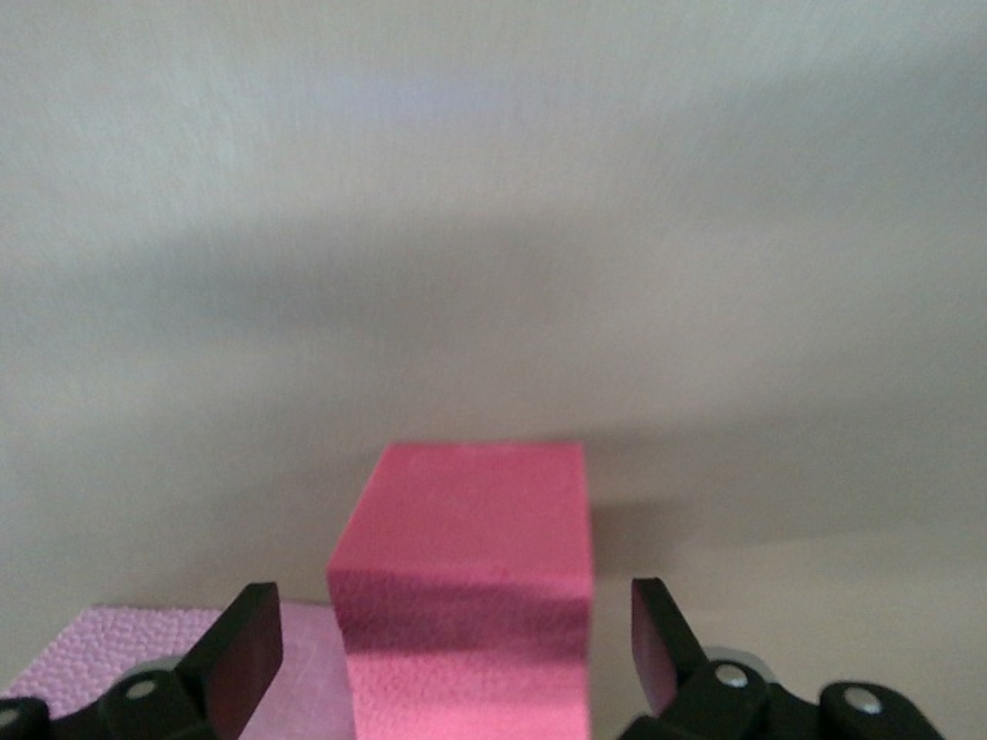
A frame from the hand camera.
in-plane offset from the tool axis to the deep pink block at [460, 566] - right: 0.2cm, up: 2.0cm
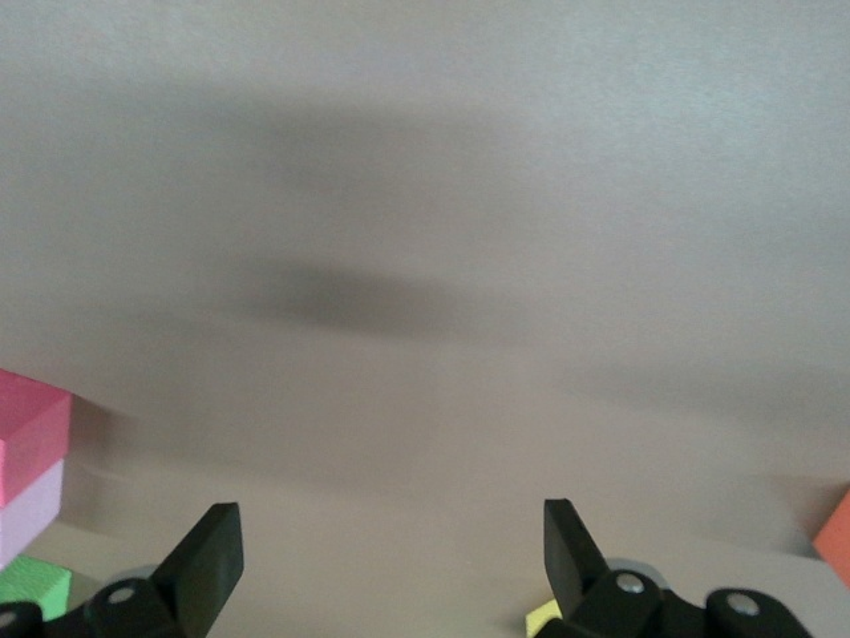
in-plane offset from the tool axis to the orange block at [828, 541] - right: 29.2cm, down: 11.6cm
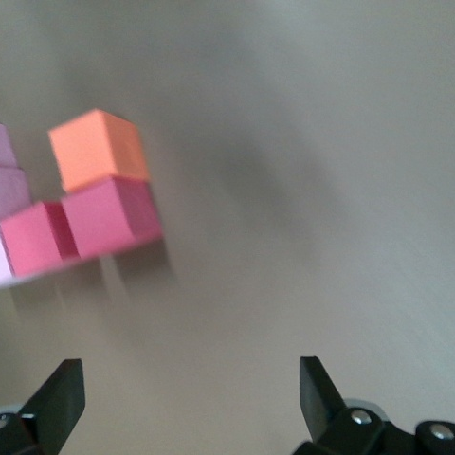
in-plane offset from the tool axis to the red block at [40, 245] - left: 15.6cm, up: 2.2cm
